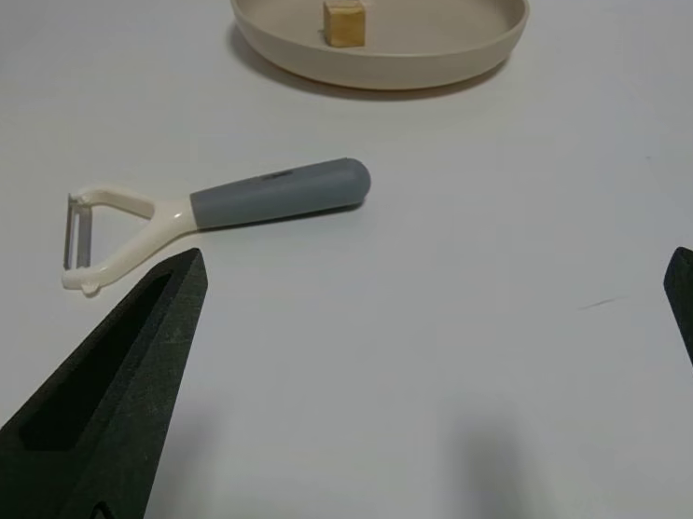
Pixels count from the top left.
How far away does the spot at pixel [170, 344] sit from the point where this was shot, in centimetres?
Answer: 11.0 cm.
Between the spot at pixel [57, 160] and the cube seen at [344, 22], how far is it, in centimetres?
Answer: 21.7 cm.
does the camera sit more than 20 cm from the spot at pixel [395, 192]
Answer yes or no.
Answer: Yes.
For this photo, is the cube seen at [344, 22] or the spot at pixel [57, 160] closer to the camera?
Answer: The spot at pixel [57, 160].
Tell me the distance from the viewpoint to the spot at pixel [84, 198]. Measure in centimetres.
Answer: 30.7 cm.
